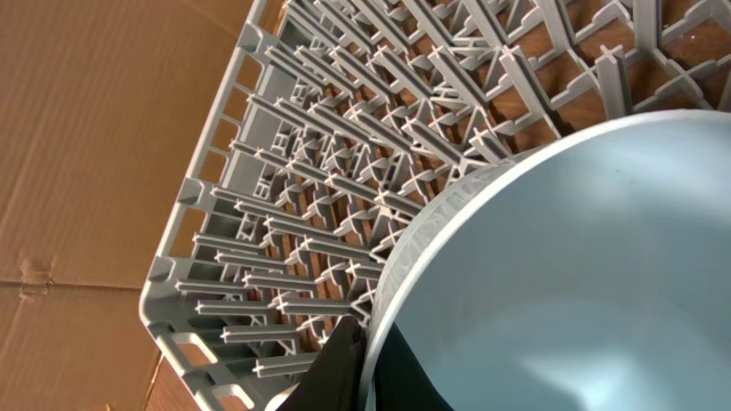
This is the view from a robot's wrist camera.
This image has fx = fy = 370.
Could you check which is nearer to the camera, the rack at pixel column 263, row 228 or point column 455, row 367? If something is missing from the image, reply "None".

The closer one is point column 455, row 367.

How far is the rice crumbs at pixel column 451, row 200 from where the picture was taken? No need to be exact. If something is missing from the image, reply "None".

None

The blue bowl at pixel column 548, row 263: more than 0.3 meters from the lens or not? (yes/no)
If something is missing from the image, reply "None".

no

Find the distance between point column 446, row 361 and the camera. No need to be exact.

Somewhere near 0.12 meters.

Who's closer to the camera, point column 545, row 367 or point column 427, row 177?

Going with point column 545, row 367.

